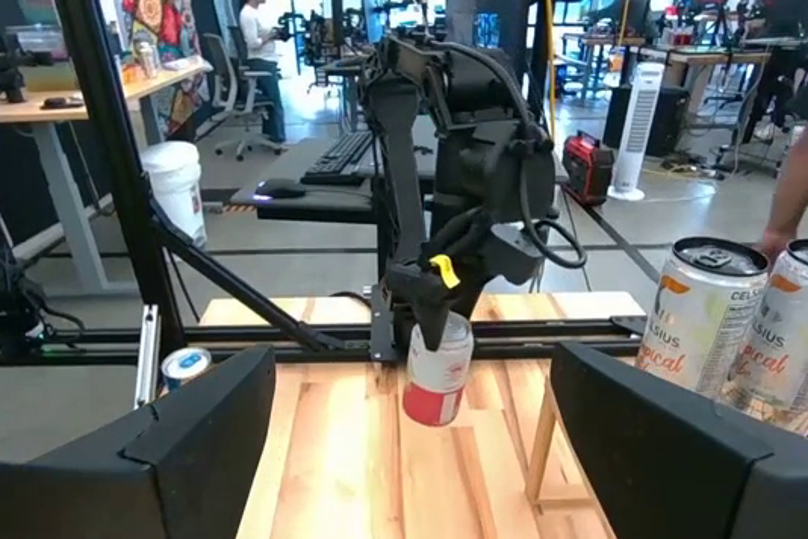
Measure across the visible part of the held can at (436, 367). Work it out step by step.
True span: about 6.7 cm
Endpoints: (407, 362), (468, 374)
Apparent span = sqrt((468 - 407)^2 + (374 - 362)^2) = 62 px
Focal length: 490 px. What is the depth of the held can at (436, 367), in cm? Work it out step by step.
Distance from the camera = focal length * true span / apparent span = 490 * 6.7 / 62 = 53.0 cm
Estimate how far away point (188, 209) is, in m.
2.869
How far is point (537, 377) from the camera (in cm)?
70.3
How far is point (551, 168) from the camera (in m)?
0.388
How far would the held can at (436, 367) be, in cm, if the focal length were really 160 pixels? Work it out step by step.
Distance from the camera = focal length * true span / apparent span = 160 * 6.7 / 62 = 17.3 cm
